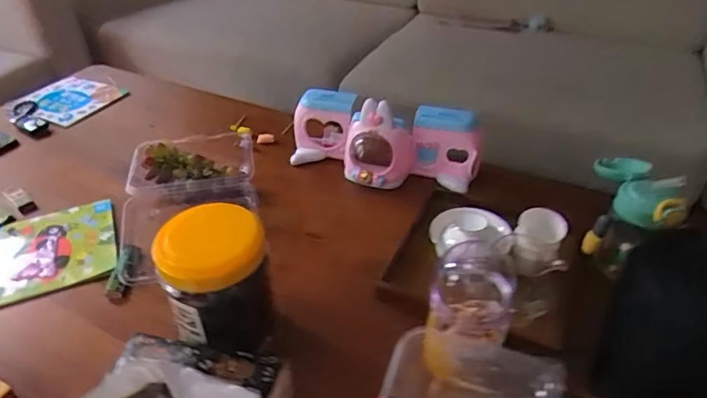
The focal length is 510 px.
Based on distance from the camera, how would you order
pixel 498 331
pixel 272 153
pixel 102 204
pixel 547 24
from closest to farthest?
pixel 498 331 < pixel 102 204 < pixel 272 153 < pixel 547 24

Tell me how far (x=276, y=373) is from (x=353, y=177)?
0.330m

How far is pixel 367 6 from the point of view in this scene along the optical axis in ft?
4.105

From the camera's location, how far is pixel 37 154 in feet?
2.666

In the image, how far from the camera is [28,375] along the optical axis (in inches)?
20.06

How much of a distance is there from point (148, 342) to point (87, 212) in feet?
0.986

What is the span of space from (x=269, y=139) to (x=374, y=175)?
0.685ft

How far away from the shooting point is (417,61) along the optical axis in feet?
3.571

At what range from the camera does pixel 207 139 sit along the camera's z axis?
755 mm

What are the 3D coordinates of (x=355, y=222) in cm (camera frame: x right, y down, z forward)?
(0.3, 3.0, 65.6)

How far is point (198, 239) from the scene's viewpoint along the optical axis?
0.444m

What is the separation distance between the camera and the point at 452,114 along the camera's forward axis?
66.9cm

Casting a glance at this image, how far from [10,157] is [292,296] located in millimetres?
557

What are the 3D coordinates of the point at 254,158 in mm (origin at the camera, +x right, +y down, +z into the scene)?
(-152, -63, 776)

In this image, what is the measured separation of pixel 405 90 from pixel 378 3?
243 millimetres

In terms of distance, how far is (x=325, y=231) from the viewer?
65.0 cm

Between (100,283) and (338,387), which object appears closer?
(338,387)

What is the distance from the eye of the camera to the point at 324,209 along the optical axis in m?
0.668

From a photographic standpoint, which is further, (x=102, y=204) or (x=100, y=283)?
(x=102, y=204)

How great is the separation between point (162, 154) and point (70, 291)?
0.727 ft

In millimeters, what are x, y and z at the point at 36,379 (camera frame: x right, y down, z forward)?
(-317, 180, 507)

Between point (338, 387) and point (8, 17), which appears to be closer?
point (338, 387)

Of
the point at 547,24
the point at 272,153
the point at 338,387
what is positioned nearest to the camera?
the point at 338,387
